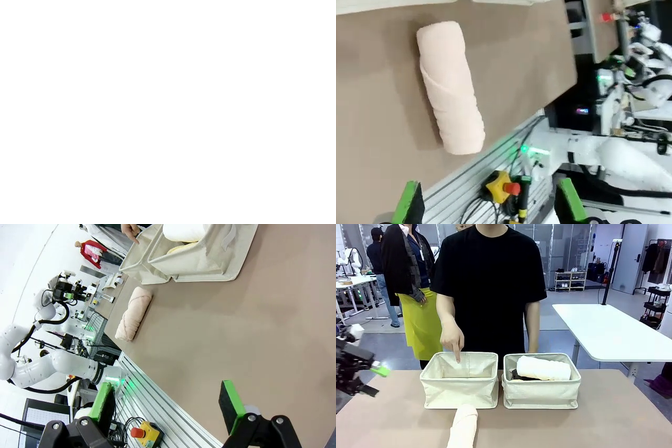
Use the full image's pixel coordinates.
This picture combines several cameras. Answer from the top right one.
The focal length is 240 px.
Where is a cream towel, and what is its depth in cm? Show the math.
Pixel: (450, 92)
Edges: (434, 23), (465, 154)
Span in the image = √((465 − 434)² + (154 − 23)²) = 135 px
Physical span ≈ 21.2 cm
Distance = focal length × physical span ÷ span in the image = 240 × 21.2 ÷ 135 = 37.7 cm
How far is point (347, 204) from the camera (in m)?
0.29
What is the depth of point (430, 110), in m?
0.40
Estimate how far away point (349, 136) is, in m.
0.29
